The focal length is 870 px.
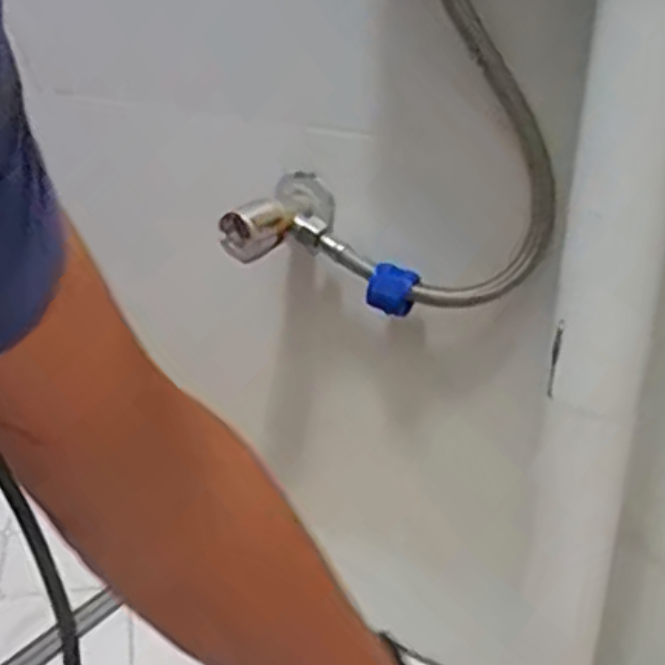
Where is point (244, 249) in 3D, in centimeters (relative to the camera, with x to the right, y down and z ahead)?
(-5.6, -5.3, 54.9)

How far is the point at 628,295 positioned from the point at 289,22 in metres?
0.35

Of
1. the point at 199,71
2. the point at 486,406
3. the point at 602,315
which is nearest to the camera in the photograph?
the point at 602,315

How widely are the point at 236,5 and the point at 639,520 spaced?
468mm

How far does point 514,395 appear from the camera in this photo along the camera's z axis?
20.70 inches

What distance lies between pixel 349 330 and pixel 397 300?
0.08m

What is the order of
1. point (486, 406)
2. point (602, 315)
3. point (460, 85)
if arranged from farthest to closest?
point (486, 406) > point (460, 85) > point (602, 315)

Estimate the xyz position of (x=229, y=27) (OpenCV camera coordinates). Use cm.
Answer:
(-8.1, -24.0, 67.6)

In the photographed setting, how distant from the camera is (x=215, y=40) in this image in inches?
27.11

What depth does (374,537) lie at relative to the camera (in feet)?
2.04

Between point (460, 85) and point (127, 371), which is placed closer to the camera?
point (127, 371)

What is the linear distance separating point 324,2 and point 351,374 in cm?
25.8

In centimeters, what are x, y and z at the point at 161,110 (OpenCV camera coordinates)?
(-14.8, -19.1, 74.1)

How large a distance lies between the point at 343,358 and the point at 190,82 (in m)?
0.28

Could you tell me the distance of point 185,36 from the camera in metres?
0.70

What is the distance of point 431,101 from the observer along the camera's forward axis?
19.61 inches

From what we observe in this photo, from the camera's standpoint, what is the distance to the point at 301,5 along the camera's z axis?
0.62m

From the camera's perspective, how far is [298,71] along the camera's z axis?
65.5 centimetres

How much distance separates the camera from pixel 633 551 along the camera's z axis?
1.762 feet

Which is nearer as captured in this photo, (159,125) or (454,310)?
(454,310)

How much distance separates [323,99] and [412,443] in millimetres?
266

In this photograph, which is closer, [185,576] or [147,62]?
[185,576]

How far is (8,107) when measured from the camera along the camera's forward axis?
0.797 ft
